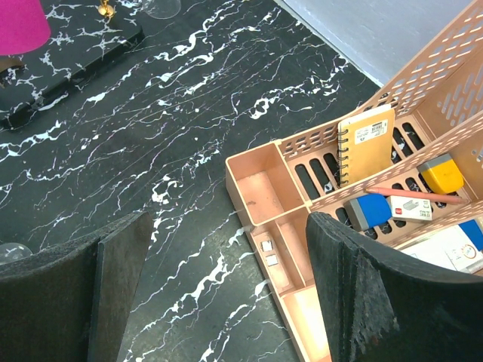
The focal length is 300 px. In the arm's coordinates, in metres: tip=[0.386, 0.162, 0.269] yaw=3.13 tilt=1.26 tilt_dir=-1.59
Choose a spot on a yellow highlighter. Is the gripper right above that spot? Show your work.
Yellow highlighter: at (441, 175)
Spot straight below the gripper: (225, 268)
Gap right in the picture ≈ 0.301 m
Gap up in the picture ≈ 0.120 m
Picture right, in the arm's axes = (cos(yaw), sin(yaw)) = (cos(3.13), sin(3.13)) = (-1.000, 0.012)
Picture up, in the arm's axes = (-sin(yaw), cos(yaw)) = (-0.012, -1.000)
Move = gap right × picture right + gap up × picture up = 0.301 × (-1.000, 0.012) + 0.120 × (-0.012, -1.000) = (-0.302, -0.116) m
Target = tip + move = (0.386, 0.162) + (-0.302, -0.116) = (0.084, 0.046) m
Distance to move = √((-0.302)² + (-0.116)²) = 0.324 m
Lined up (within 0.02 m)? 0.324 ≥ 0.02, so no
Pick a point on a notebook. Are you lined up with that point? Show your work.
Notebook: at (364, 132)
Spot straight below the gripper: (225, 268)
Gap right in the picture ≈ 0.173 m
Gap up in the picture ≈ 0.156 m
Picture right, in the arm's axes = (cos(yaw), sin(yaw)) = (cos(3.13), sin(3.13)) = (-1.000, 0.012)
Picture up, in the arm's axes = (-sin(yaw), cos(yaw)) = (-0.012, -1.000)
Move = gap right × picture right + gap up × picture up = 0.173 × (-1.000, 0.012) + 0.156 × (-0.012, -1.000) = (-0.175, -0.154) m
Target = tip + move = (0.386, 0.162) + (-0.175, -0.154) = (0.211, 0.008) m
Distance to move = √((-0.175)² + (-0.154)²) = 0.233 m
Lined up (within 0.02 m)? 0.233 ≥ 0.02, so no
